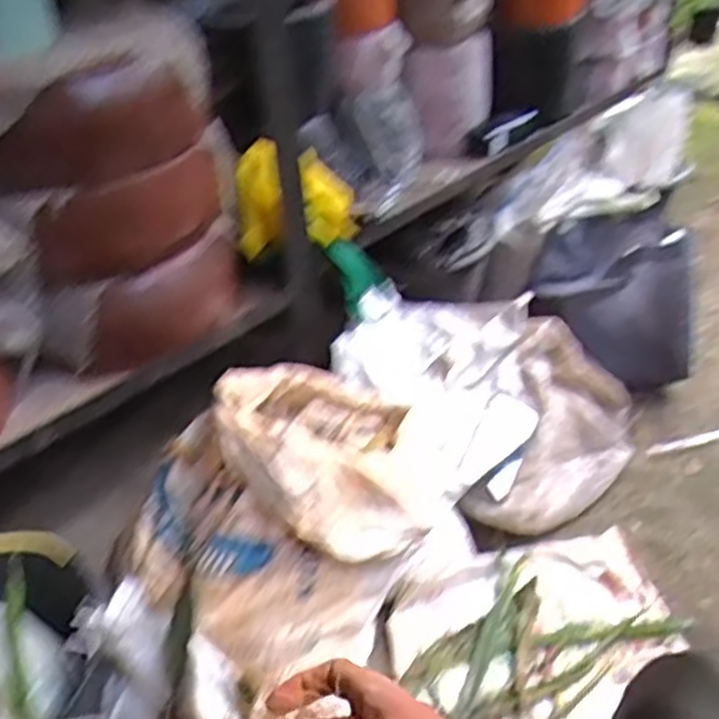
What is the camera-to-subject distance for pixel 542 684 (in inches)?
35.44

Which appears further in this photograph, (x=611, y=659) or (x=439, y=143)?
(x=439, y=143)

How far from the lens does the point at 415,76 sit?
4.223 feet

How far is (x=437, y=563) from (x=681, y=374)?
0.573 m

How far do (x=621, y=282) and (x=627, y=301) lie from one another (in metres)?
0.032

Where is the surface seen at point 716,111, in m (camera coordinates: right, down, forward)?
(1.006, -0.697, 2.180)

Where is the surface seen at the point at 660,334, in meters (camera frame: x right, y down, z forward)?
(0.490, -0.041, 1.253)

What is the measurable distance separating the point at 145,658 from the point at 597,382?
777 mm

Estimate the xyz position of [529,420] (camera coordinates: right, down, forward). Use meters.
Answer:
(0.255, 0.092, 1.154)

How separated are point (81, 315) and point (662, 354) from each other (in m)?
0.915

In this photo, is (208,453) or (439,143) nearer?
(208,453)

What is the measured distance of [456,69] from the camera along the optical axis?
131.0 centimetres

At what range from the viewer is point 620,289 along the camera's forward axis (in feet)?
3.869

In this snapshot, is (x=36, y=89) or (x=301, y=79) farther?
(x=301, y=79)

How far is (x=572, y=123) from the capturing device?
1.439m

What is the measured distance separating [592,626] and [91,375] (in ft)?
2.264

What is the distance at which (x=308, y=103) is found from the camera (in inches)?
40.29

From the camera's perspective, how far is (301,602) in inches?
32.31

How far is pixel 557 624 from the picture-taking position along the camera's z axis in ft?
3.257

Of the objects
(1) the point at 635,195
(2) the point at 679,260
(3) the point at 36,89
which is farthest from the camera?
(1) the point at 635,195

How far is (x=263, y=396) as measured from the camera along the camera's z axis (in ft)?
3.103

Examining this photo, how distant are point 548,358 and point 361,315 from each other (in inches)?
11.98

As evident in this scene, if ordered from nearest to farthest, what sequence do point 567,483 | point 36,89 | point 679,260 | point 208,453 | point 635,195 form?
point 36,89, point 208,453, point 567,483, point 679,260, point 635,195
